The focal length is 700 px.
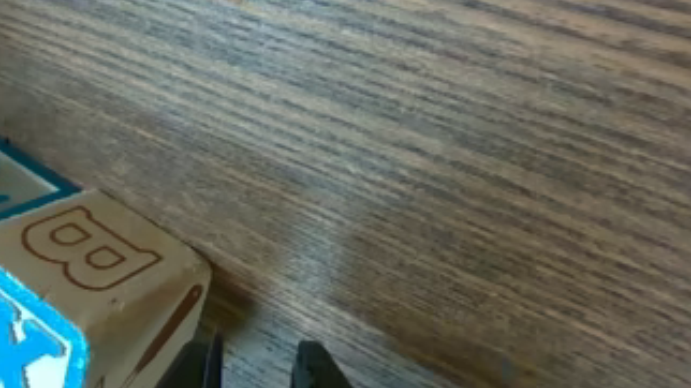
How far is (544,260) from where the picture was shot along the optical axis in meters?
0.095

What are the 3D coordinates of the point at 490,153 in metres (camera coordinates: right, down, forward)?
(0.019, -0.006, 0.094)

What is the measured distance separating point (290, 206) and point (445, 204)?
0.079ft

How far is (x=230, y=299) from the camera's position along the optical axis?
0.387 ft

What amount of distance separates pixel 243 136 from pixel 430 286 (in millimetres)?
36

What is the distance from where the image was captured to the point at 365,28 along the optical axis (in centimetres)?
9.6

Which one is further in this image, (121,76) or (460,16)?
(121,76)

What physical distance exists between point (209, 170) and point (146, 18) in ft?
0.090

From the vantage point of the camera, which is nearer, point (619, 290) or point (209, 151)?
point (619, 290)

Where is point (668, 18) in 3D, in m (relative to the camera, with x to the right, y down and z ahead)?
(0.036, -0.020, 0.081)

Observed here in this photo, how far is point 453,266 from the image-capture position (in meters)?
0.100

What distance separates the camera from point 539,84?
0.292ft

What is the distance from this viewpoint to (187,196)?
0.381 feet

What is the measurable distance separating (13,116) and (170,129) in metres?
0.039

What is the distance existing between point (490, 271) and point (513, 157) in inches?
0.63

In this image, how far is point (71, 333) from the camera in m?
0.094

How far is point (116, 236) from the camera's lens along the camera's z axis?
11.4 centimetres

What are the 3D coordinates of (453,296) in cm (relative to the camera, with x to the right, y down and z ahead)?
(1.5, 1.4, 10.1)

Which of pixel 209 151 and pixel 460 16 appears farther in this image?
pixel 209 151

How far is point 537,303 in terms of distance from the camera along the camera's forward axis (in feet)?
0.318
